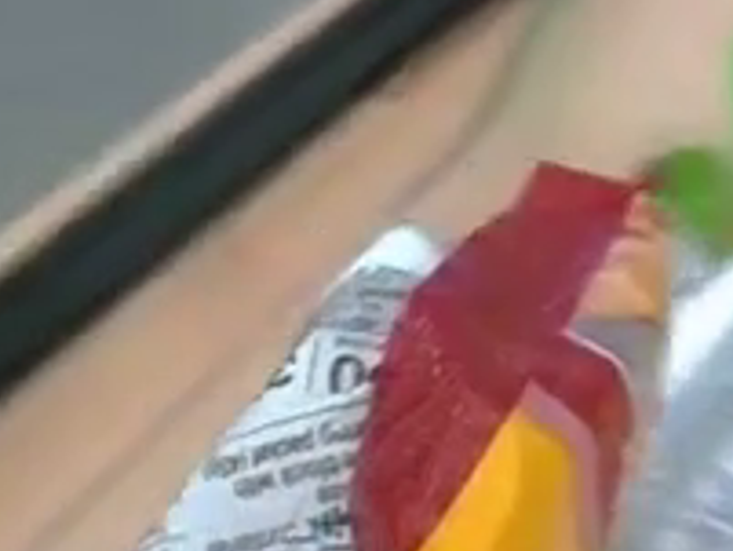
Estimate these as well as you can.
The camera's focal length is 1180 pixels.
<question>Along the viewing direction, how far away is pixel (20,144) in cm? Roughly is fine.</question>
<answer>168</answer>
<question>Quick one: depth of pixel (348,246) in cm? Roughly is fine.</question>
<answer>34</answer>
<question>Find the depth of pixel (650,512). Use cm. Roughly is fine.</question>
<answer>23</answer>
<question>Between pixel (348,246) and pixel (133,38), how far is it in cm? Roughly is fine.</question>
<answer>156</answer>
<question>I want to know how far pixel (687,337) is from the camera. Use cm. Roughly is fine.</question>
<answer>25</answer>
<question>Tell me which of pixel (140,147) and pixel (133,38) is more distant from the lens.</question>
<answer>pixel (133,38)</answer>
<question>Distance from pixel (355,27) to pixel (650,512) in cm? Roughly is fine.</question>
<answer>20</answer>
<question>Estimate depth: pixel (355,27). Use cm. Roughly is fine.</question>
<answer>38</answer>
